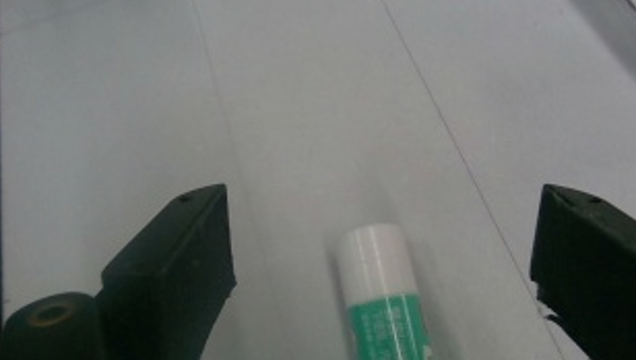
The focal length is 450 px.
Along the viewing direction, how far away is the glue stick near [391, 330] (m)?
The depth is 0.140 m.

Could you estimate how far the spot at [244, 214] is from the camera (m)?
0.191 m from the camera.

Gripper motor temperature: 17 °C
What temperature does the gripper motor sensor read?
17 °C

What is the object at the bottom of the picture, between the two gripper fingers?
It looks like a glue stick.

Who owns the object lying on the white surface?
I can't tell from the photo.

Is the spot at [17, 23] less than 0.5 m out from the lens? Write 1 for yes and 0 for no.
1

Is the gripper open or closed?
It's open.

